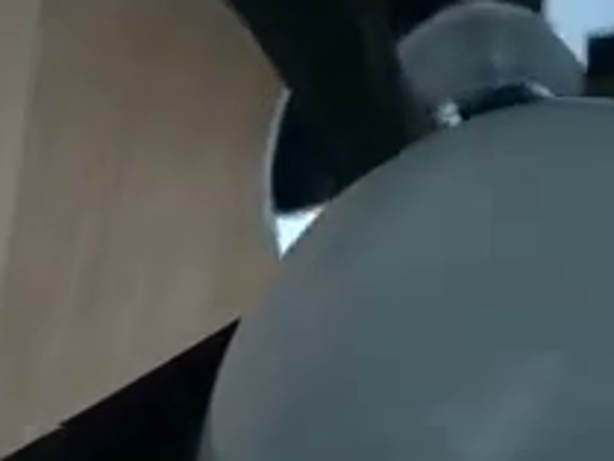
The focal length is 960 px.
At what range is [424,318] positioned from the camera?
0.070 m

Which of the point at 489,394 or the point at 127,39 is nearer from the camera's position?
the point at 489,394

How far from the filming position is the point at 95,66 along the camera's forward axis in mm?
203

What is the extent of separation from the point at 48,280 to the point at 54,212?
15 mm

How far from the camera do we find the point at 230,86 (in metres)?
0.204

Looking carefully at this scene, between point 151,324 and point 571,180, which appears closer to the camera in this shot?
point 571,180

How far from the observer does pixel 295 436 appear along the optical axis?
0.242 ft

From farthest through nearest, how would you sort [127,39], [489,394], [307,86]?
[127,39] → [307,86] → [489,394]

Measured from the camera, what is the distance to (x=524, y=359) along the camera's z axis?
0.066 meters

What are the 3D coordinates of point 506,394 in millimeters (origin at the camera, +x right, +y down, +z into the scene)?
(14, 12, 66)

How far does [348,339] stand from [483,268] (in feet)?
0.038

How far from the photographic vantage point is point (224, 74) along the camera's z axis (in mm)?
203

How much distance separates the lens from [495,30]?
17.3 cm

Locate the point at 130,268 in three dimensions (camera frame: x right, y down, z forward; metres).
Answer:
(-0.037, 0.008, 0.216)

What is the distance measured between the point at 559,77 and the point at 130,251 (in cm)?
10.0

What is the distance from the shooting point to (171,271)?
0.217 metres

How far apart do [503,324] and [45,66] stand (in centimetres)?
15.6

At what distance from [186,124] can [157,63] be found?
1.4 centimetres

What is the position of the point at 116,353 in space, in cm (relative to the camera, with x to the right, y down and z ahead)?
(-4.1, 2.7, 22.3)

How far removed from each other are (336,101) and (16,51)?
0.312ft

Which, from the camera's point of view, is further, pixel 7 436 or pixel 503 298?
pixel 7 436

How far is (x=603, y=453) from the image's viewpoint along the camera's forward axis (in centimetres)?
6.4

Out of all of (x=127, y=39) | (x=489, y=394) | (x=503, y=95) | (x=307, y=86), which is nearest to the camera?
(x=489, y=394)
